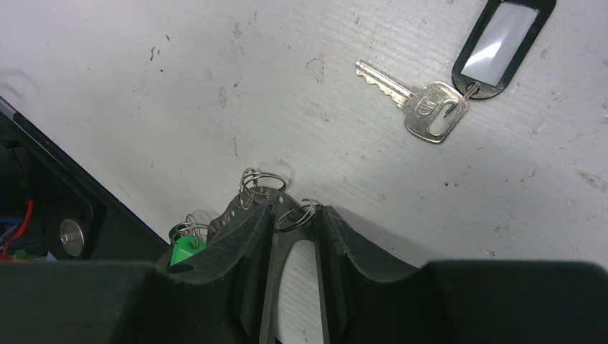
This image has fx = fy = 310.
Holding the gripper still, which way must the silver key at (425, 103) be shifted, right or left as the camera sees it, to end up at the gripper?
left
With focus locked on the green tag at (184, 246), does the silver key at (425, 103) sit behind the focus or in front of the focus?
in front of the focus
To move the view from the silver key at (425, 103) over to the green tag at (184, 246), should the frame pan left or right?
left
